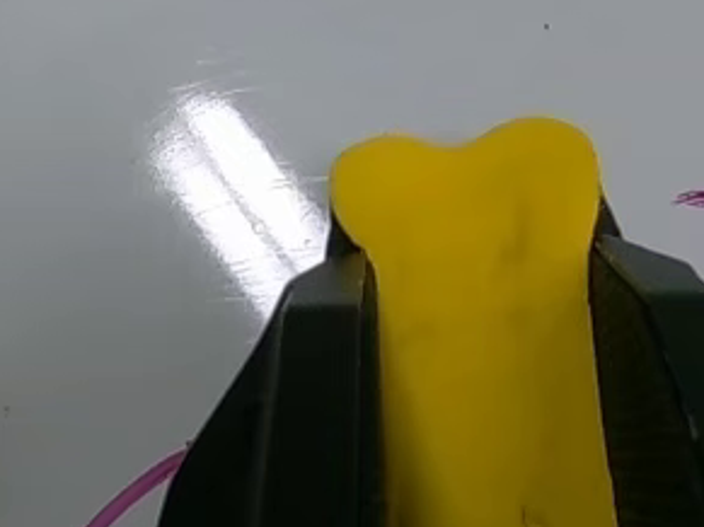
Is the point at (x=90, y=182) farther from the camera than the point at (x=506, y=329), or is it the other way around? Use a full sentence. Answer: Of the point at (x=90, y=182) and the point at (x=506, y=329), the more distant from the viewpoint is the point at (x=90, y=182).
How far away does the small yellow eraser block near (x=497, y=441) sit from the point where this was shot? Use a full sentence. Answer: In this image, the depth of the small yellow eraser block near (x=497, y=441) is roughly 9.1 centimeters.
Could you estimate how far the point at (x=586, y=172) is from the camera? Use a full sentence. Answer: From where the picture was taken, the point at (x=586, y=172) is about 10.2 centimeters away.
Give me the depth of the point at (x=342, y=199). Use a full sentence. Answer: The point at (x=342, y=199) lies at roughly 10.3 centimeters from the camera.
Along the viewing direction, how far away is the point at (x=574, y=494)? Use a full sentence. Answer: The z-distance from the camera to the point at (x=574, y=494) is 8.8 centimeters.
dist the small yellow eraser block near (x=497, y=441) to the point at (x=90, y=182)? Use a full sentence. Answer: Going straight from the small yellow eraser block near (x=497, y=441) to the point at (x=90, y=182) covers 8.1 centimeters.
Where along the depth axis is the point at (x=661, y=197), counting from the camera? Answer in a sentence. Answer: The distance from the camera to the point at (x=661, y=197) comes out to 13.8 centimeters.
